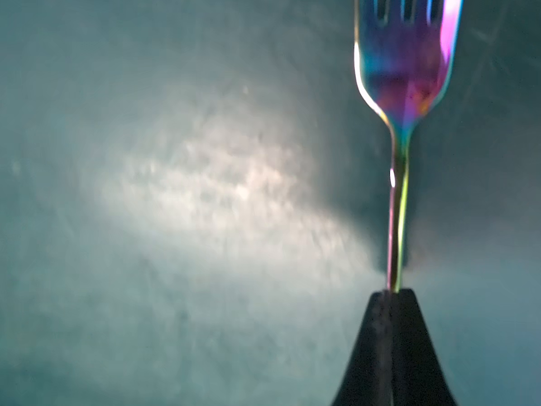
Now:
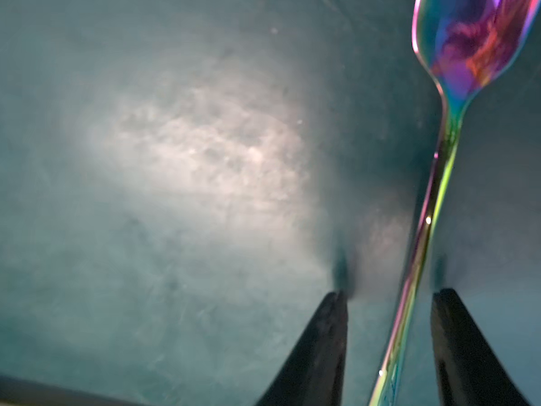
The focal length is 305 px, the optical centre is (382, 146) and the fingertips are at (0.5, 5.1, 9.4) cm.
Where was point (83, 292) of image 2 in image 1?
[106, 331]
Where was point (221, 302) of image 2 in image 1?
[227, 329]
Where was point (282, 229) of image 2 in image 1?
[273, 255]
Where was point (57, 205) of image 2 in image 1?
[80, 254]
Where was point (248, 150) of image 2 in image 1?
[236, 189]
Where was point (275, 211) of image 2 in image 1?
[265, 240]
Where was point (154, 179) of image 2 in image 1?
[160, 223]
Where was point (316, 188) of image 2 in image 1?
[298, 215]
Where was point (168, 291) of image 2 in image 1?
[179, 323]
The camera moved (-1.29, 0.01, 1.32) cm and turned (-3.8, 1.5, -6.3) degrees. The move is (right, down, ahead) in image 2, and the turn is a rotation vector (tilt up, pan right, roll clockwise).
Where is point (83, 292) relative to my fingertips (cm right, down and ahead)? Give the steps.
In image 1: (106, 331)
Lens distortion: small, but non-square pixels can throw off triangulation
Depth ~ 9.5 cm
Right of the camera ~ -9.3 cm
Down from the camera ~ 4.3 cm
From the fingertips = (right, down, depth) - fingertips = (-9.3, 4.3, 9.5) - (0.5, 5.1, 9.4) = (-9.8, -0.8, 0.1) cm
Would closing now pinch that exact spot? no
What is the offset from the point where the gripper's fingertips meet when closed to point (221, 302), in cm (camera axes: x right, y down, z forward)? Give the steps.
In image 1: (227, 329)
Lens distortion: small
With the camera's turn undone = (227, 329) rotated by (3.8, -1.5, 6.3) degrees = (205, 287)
Disparity in x = 205 - 221 = -16 px
Pixels from centre = 205 - 382 = -177 px
Depth = (focal length * move right - pixels from centre * move ahead) / disparity = (305 * (-1.29) - (-177) * 1.32) / (-16) = (-393.45 - (-233.64)) / (-16) = -159.81 / (-16) = 10.0 cm
Right of the camera ~ -5.3 cm
Down from the camera ~ 4.8 cm
From the fingertips = (right, down, depth) - fingertips = (-5.3, 4.8, 10.0) - (0.5, 5.1, 9.4) = (-5.8, -0.3, 0.6) cm
Would closing now pinch that exact spot? no
